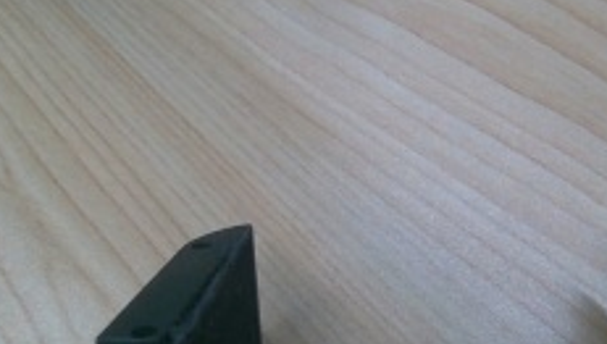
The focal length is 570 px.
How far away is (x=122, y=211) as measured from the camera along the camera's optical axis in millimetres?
126

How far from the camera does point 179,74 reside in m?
0.148

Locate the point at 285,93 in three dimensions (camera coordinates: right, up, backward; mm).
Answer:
(-4, 18, -140)

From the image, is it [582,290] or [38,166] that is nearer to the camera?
[582,290]

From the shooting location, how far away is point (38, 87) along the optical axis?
15.0cm

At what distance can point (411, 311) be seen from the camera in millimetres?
104

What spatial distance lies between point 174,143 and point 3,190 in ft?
0.120

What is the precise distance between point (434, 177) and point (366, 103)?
0.085 feet

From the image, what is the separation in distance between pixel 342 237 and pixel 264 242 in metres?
0.016

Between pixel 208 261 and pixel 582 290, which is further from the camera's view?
pixel 582 290

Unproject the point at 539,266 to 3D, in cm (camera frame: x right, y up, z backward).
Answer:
(4.6, -1.8, -10.5)

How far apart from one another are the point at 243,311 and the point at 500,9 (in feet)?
0.358

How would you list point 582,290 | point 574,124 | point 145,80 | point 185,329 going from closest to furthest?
1. point 185,329
2. point 582,290
3. point 574,124
4. point 145,80

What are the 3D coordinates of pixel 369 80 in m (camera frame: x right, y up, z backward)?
(0.016, 0.022, -0.139)

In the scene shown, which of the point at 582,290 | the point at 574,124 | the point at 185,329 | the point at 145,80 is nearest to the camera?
the point at 185,329

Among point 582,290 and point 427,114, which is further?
point 427,114

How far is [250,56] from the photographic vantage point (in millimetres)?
149

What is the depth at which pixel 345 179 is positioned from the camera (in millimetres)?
123

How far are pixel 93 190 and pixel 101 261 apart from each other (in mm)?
18

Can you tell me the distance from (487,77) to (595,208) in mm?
42

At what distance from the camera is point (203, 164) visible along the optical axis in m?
0.131

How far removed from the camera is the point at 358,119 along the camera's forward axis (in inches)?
5.21

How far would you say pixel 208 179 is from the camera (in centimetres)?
12.8
